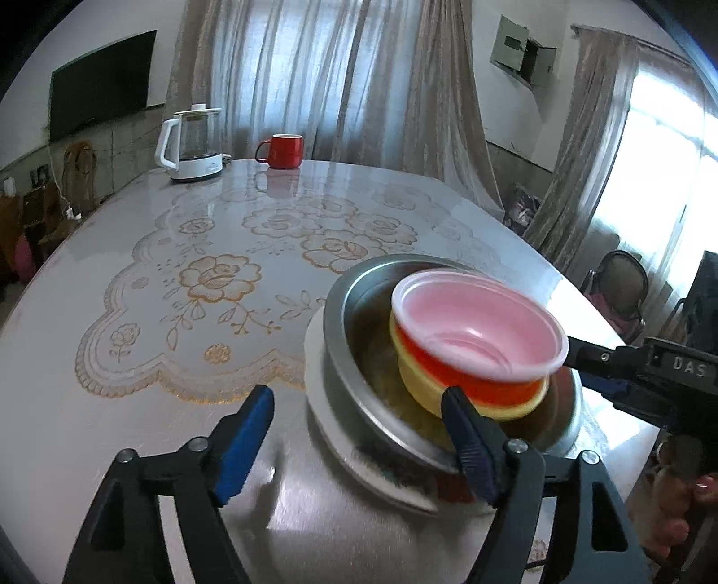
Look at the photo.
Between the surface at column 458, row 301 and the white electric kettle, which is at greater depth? the white electric kettle
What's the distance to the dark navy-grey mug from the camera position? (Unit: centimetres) I'd need a view that shows the dark navy-grey mug, and this one doesn't.
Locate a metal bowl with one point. column 359, row 315
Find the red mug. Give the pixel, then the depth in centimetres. column 283, row 151, 57.5 cm
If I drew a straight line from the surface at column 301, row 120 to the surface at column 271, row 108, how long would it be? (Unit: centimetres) 21.9 cm
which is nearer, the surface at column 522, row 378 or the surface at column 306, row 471 the surface at column 522, row 378
